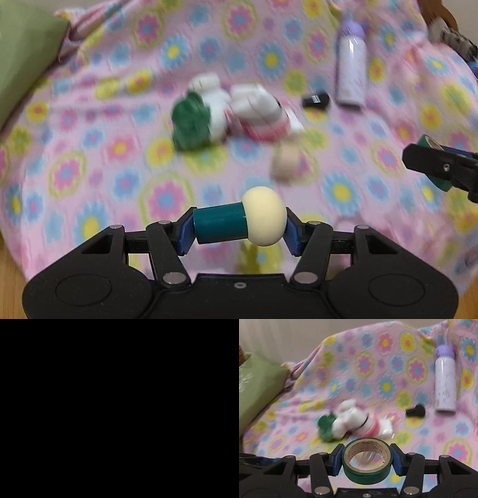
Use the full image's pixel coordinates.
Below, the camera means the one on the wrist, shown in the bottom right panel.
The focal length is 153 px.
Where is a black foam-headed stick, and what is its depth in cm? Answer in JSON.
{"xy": [415, 411], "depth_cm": 40.1}
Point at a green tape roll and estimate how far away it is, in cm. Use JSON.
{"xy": [367, 462], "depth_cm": 31.7}
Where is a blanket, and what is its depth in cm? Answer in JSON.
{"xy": [404, 371], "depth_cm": 43.2}
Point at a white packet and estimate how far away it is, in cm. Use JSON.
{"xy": [386, 427], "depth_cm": 38.0}
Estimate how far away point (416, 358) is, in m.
0.41
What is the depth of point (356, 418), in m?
0.35
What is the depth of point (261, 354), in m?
0.64
